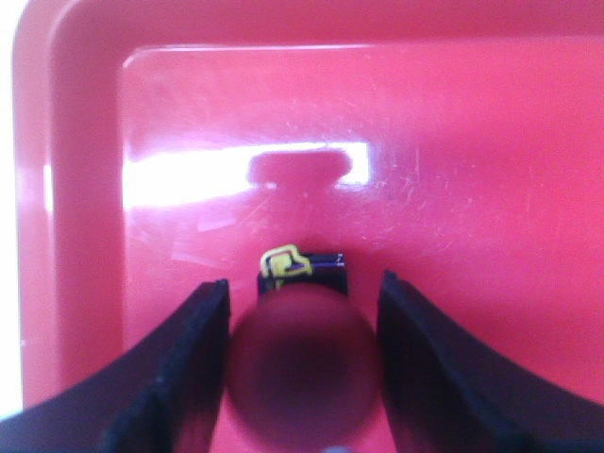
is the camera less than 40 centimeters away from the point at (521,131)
yep
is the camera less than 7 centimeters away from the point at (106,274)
nope
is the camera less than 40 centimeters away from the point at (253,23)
yep
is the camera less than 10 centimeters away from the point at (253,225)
nope
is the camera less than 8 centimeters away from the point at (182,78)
nope
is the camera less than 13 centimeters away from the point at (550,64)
nope
